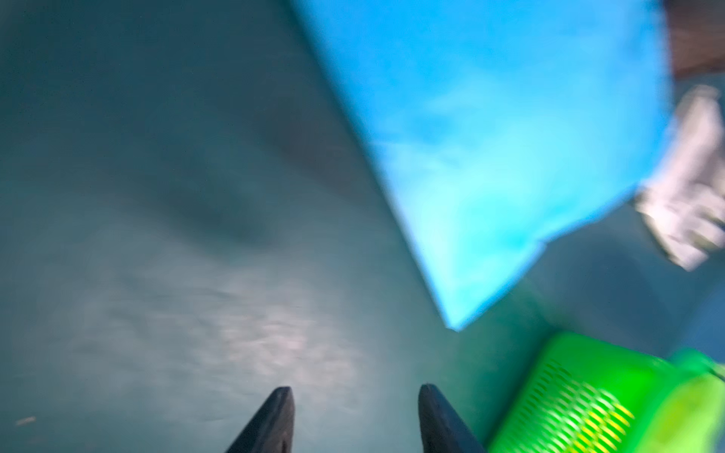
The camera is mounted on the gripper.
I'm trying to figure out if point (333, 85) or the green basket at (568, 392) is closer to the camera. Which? point (333, 85)
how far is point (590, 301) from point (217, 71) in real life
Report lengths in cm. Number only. 42.5
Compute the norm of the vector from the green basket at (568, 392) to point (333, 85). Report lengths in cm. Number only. 32.8
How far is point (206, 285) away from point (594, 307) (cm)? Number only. 42.6
